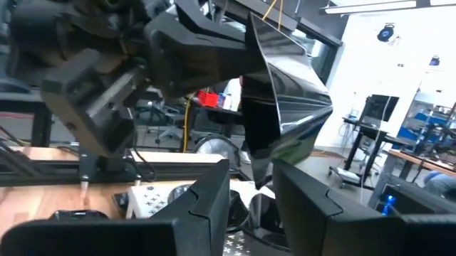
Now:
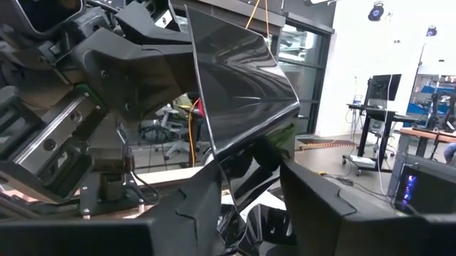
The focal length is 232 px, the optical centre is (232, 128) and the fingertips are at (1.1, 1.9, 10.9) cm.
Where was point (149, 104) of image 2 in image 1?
[185, 84]
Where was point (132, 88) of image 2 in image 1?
[177, 68]
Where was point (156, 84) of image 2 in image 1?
[198, 69]
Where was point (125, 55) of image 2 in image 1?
[183, 40]
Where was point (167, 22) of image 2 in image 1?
[204, 12]
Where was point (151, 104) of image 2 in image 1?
[188, 85]
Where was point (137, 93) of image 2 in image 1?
[180, 73]
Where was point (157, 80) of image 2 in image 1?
[202, 65]
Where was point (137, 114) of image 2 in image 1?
[177, 91]
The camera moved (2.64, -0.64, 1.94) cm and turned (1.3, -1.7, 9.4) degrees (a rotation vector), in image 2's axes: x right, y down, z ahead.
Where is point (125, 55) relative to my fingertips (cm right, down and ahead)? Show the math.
Same point in image 1: (183, 40)
Lens distortion: small
Corrected for the turn = (183, 40) rotated by (-1.3, 1.7, -9.4) degrees = (177, 55)
Parallax in x = 177 - 125 = 52 px
Pixels from centre = 177 - 232 = -55 px
Depth = (focal length * move right - pixels from centre * move ahead) / parallax = (232 * 2.64 - (-55) * 1.94) / 52 = (612.48 - (-106.7)) / 52 = 719.18 / 52 = 13.8 cm
Right of the camera = (x - centre x) * depth / focal length = (125 - 232) * 13.8 / 232 = -6.4 cm
Down from the camera = (y - centre y) * depth / focal length = (55 - 128) * 13.8 / 232 = -4.3 cm
From the fingertips = (right, down, depth) - fingertips = (-6.4, -4.3, 13.8) - (1.1, 1.9, 10.9) = (-7.5, -6.2, 2.9) cm
Would the fingertips close on that exact spot? no
